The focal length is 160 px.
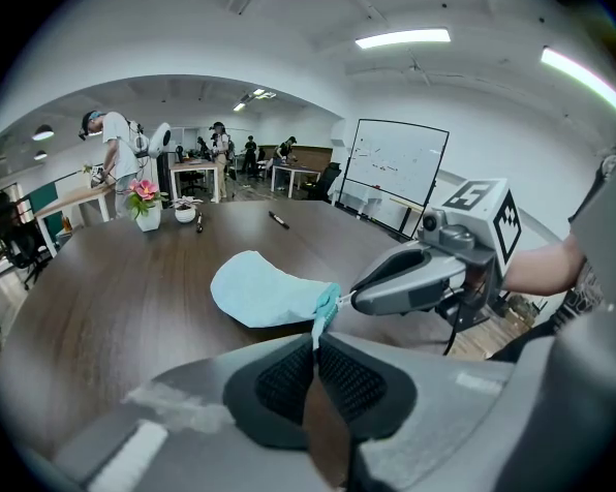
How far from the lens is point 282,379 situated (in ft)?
0.212

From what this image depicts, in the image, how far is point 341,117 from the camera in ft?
9.202

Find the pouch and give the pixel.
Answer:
(259, 289)

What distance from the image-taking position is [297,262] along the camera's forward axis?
344mm

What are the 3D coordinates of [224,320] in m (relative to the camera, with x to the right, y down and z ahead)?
(-0.118, 0.104, 0.191)

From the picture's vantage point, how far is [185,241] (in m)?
0.334

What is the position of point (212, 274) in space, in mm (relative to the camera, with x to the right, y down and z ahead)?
(-179, 51, 263)

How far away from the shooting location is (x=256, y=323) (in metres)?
0.186

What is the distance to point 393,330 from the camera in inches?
8.64

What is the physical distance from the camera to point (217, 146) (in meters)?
2.278

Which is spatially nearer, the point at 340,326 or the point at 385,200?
the point at 340,326

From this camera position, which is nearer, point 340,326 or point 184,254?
point 340,326

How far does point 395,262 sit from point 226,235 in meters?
0.393

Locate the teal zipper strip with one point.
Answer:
(325,304)

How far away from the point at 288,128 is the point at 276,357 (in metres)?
5.524

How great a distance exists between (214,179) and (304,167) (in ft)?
7.710

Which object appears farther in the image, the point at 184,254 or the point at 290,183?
the point at 290,183

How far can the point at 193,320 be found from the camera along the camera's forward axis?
178mm

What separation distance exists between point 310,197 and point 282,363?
3.770 meters
